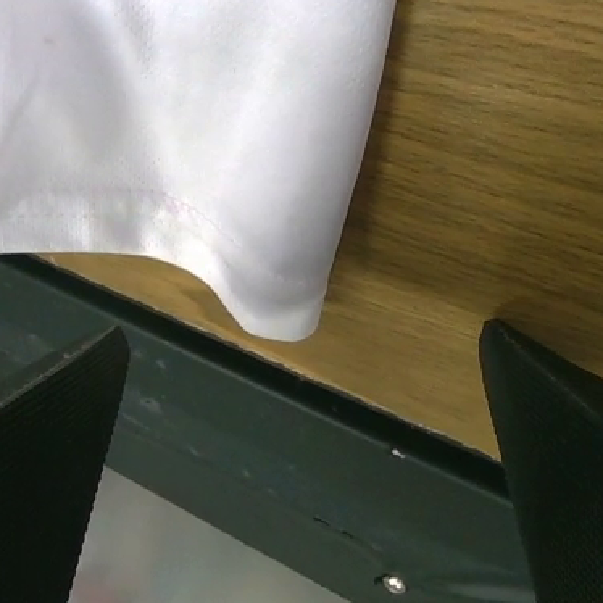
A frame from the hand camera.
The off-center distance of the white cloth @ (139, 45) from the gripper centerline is 0.036 m to the left.
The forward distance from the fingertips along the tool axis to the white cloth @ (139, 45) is 0.046 m.
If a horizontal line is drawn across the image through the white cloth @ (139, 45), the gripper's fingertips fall below it.
